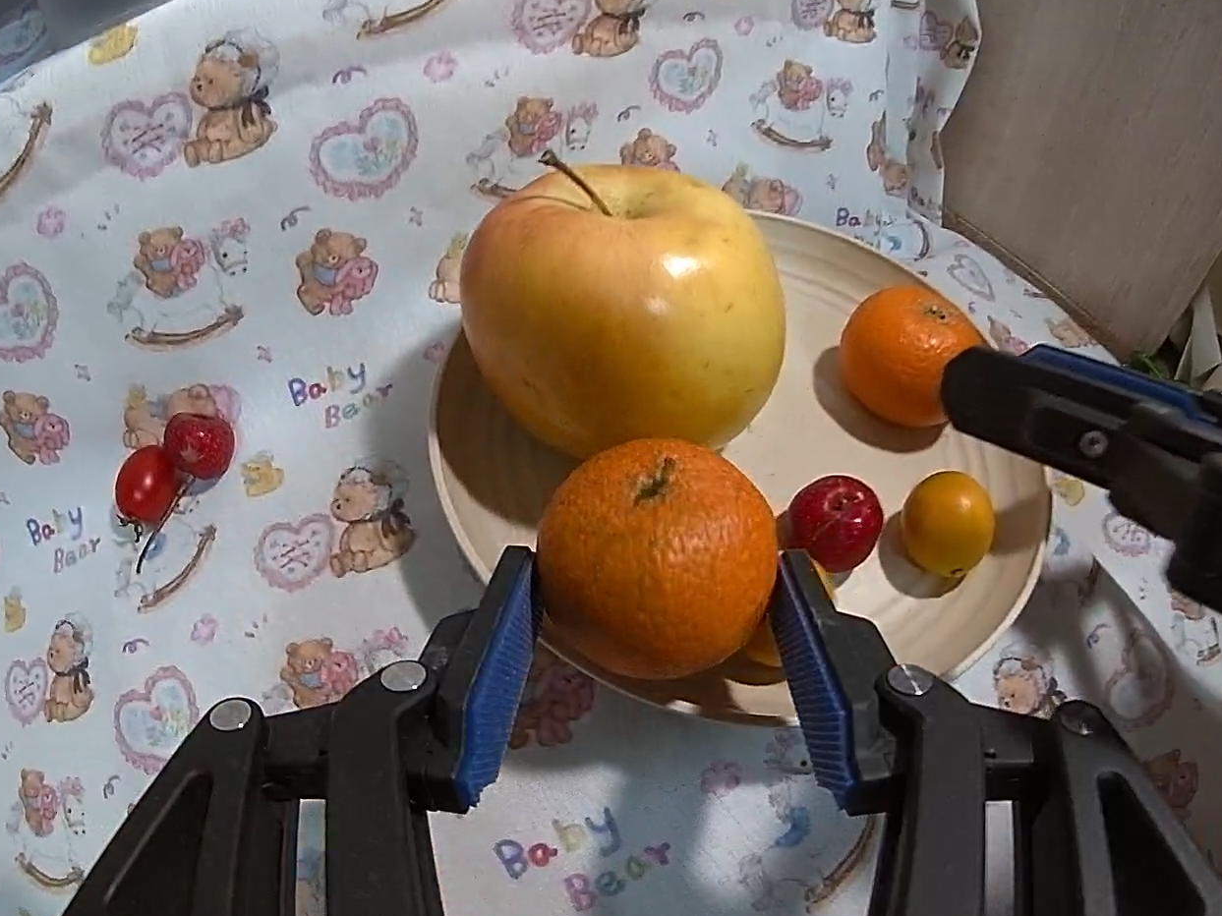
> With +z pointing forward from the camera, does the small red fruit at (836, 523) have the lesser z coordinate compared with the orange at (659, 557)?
no
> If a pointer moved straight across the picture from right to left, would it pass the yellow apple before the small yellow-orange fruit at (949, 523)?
no
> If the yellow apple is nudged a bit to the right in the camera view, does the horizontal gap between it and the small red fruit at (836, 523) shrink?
yes
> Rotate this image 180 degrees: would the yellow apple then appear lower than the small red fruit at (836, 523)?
yes
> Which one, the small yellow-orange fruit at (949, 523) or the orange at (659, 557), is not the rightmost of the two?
the orange
